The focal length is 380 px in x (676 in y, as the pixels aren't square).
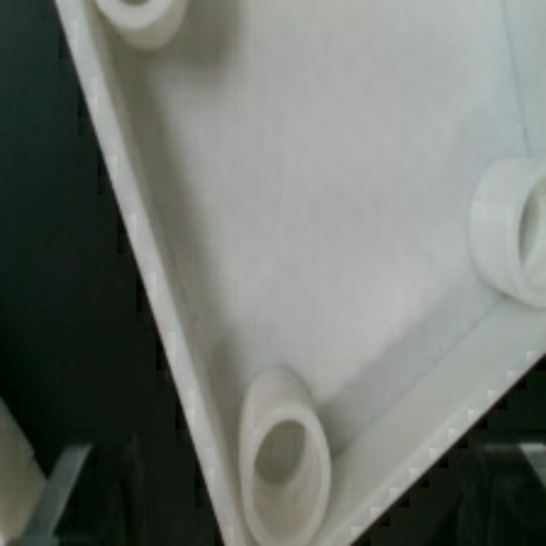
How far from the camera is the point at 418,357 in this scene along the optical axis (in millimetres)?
173

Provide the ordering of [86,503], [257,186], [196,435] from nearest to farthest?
1. [86,503]
2. [196,435]
3. [257,186]

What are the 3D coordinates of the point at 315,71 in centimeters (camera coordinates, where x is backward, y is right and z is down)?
(-15.4, 1.5, -4.4)

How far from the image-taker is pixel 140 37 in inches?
4.88

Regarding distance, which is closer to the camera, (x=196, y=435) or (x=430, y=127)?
(x=196, y=435)

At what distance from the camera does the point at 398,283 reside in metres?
0.169

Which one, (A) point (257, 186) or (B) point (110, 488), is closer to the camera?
(B) point (110, 488)

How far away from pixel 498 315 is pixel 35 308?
0.626 ft

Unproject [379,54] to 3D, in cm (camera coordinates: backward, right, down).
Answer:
(-15.8, 4.2, -4.9)

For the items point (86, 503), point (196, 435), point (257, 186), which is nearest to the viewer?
point (86, 503)

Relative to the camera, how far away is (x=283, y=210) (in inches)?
6.16

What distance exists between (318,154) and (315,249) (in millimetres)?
22

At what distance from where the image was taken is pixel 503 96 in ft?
0.557

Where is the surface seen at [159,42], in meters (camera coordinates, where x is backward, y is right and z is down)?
(-0.136, -0.041, -0.045)

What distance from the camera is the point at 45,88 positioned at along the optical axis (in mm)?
138

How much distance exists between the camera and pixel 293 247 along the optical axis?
0.521 feet

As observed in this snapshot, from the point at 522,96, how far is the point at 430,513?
0.114m

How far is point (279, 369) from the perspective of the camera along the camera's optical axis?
163 mm

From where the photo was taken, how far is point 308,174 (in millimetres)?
157

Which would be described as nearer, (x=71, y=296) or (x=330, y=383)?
(x=71, y=296)

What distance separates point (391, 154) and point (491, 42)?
0.171 ft

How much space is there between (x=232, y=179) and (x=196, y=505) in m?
0.078

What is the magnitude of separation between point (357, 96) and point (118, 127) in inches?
3.62
